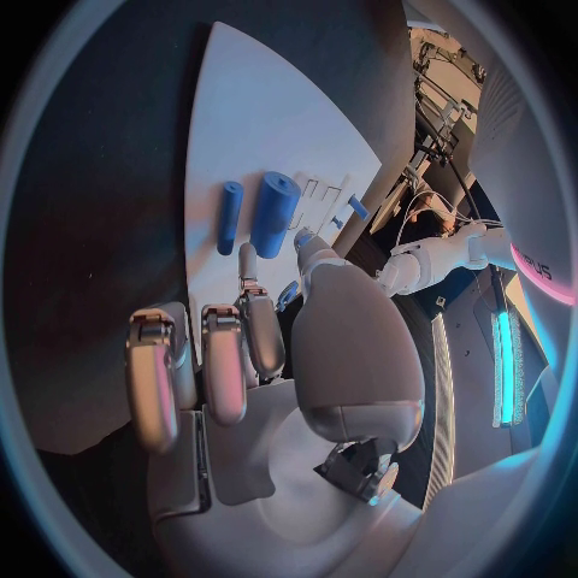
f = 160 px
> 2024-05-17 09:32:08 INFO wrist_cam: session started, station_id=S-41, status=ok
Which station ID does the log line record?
The log line records the station ID S-41.
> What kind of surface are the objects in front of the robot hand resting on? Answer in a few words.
a flat white board
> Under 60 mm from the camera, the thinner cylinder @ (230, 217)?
No
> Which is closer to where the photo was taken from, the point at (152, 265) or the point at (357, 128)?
point at (152, 265)
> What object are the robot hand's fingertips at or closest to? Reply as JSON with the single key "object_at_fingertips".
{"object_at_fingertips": "thicker blue cylinder"}
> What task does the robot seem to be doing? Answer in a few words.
reaching for a blue cylinder
